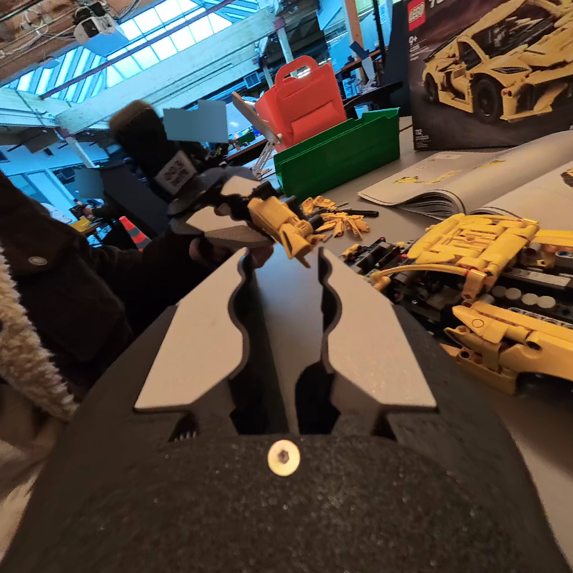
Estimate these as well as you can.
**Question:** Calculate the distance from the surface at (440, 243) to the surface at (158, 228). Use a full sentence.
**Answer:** In the real scene, the surface at (440, 243) and the surface at (158, 228) are separated by 118.4 cm, point to point.

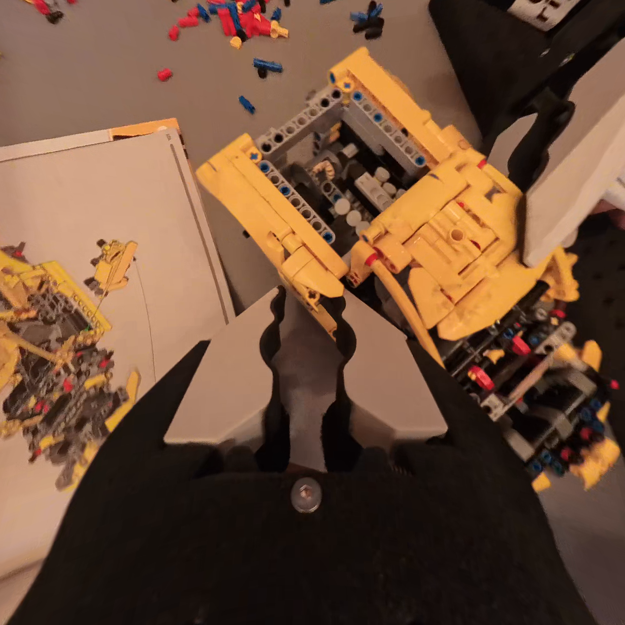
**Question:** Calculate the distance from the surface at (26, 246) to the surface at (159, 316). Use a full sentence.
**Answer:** In the real scene, the surface at (26, 246) and the surface at (159, 316) are separated by 10.1 cm, point to point.

